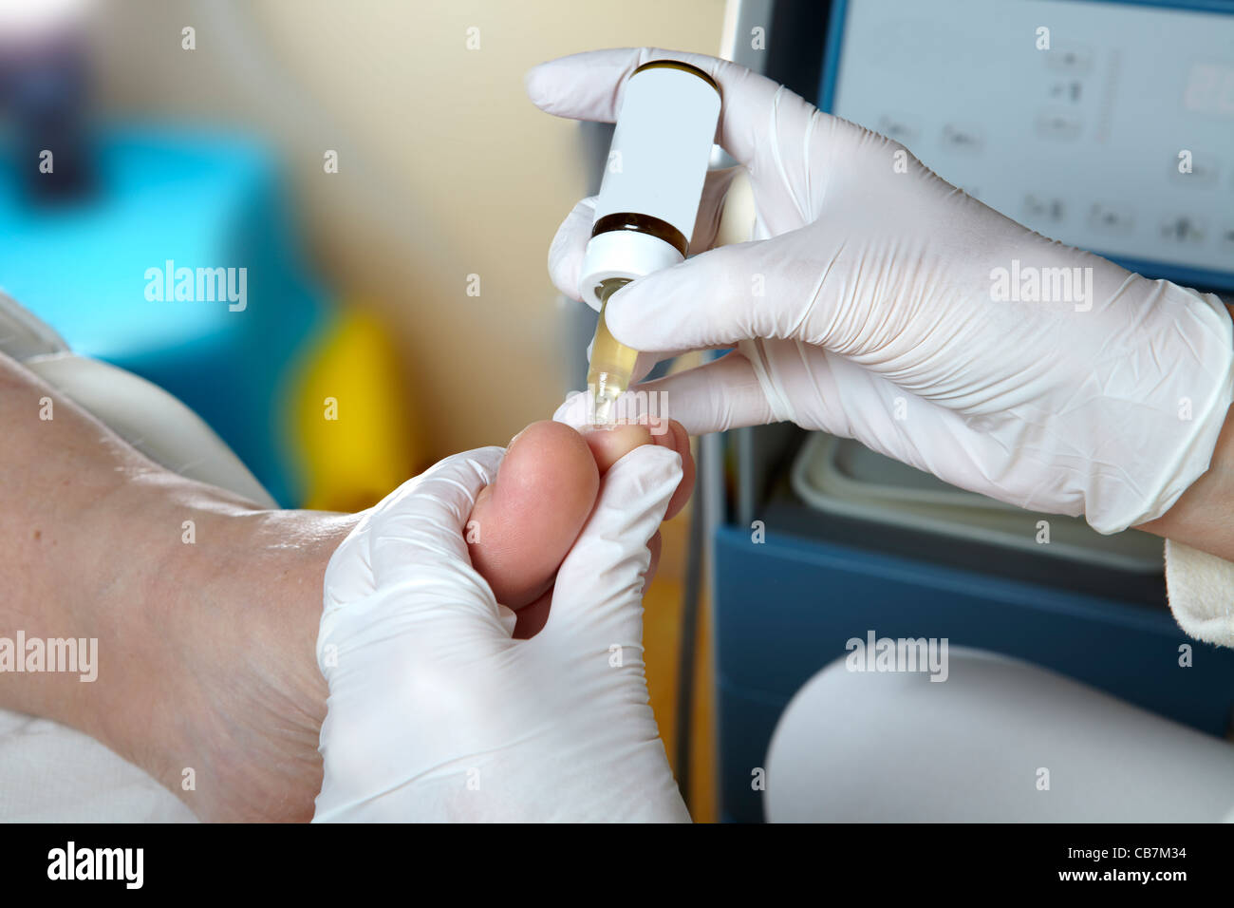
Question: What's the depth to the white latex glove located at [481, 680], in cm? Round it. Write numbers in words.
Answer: thirty-two centimetres

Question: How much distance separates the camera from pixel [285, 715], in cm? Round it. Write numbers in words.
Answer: forty centimetres

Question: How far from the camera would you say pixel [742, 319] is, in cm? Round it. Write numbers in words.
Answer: thirty-seven centimetres

